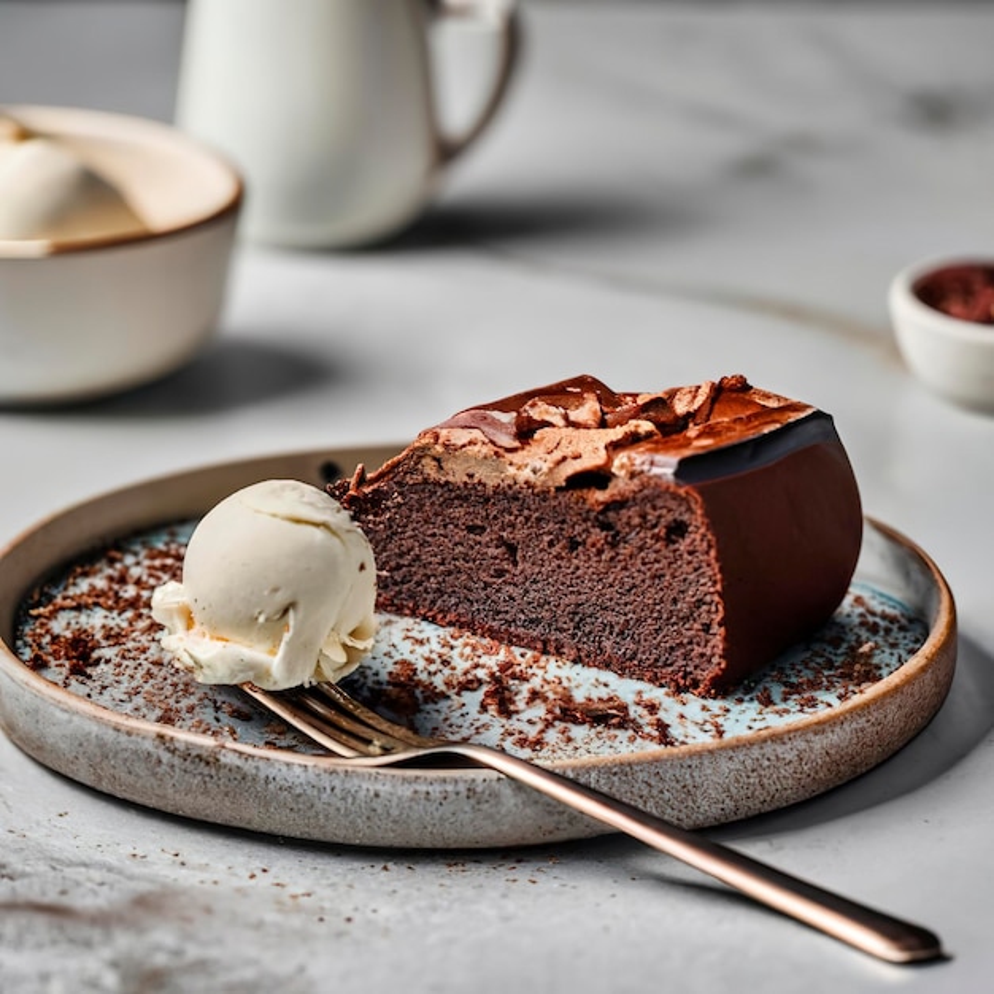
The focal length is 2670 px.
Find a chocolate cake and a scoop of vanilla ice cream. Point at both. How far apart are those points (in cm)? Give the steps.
Chocolate cake: at (623, 524), depth ≈ 60.0 cm
Scoop of vanilla ice cream: at (272, 591), depth ≈ 57.9 cm
Gap in the image plane ≈ 7.8 cm
Depth gap = 60.0 − 57.9 = 2.1 cm
Distance = √(gap in the image plane² + depth gap²) = √(7.8² + 2.1²) = 8.1 cm
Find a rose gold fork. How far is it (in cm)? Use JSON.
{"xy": [634, 821], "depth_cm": 51.6}
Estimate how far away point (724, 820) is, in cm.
55.1
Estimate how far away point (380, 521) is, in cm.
64.1
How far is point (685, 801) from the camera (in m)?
0.544
